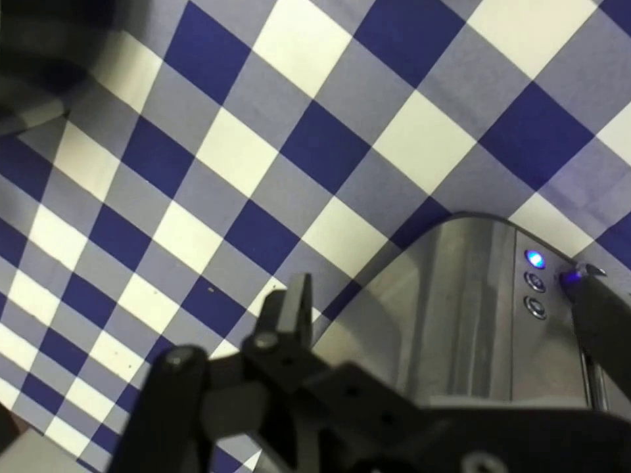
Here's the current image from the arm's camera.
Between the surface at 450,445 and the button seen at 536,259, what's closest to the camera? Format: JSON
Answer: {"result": "surface at 450,445"}
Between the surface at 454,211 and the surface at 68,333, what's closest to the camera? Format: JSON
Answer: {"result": "surface at 454,211"}
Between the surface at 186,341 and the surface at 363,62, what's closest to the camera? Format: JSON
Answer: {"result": "surface at 363,62"}
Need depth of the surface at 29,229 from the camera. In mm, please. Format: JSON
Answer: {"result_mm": 410}
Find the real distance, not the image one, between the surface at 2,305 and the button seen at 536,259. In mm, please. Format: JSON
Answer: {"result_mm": 466}
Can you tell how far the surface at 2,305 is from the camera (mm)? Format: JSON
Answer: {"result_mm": 470}
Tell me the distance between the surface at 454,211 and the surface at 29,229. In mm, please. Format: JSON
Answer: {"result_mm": 339}
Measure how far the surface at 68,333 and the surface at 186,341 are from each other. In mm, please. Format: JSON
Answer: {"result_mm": 125}
